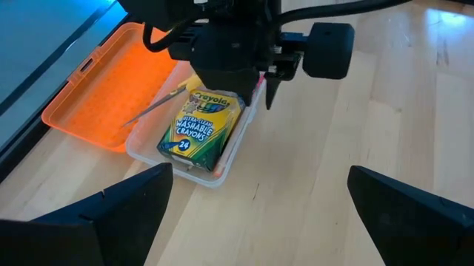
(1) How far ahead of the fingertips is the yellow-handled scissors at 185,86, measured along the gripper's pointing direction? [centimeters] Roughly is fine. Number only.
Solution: 28
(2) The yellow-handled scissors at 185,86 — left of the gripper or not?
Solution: Yes
